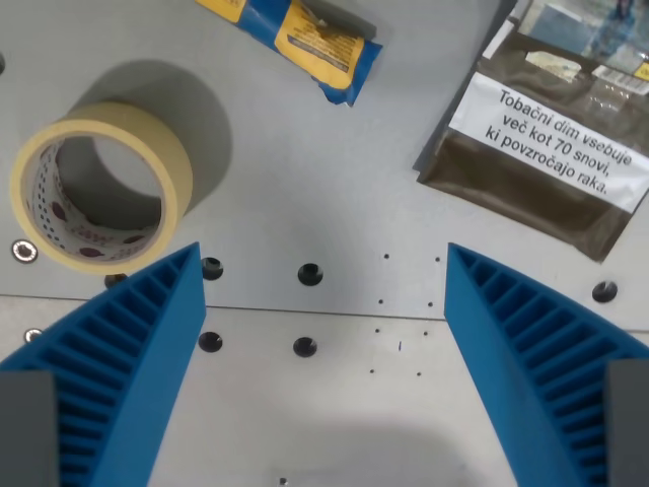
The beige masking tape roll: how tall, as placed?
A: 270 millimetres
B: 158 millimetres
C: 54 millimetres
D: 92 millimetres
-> C
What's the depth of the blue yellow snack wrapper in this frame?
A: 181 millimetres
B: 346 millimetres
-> B
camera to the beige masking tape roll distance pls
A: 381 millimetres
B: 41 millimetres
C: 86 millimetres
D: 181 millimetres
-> A
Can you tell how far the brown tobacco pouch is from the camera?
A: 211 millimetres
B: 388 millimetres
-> B
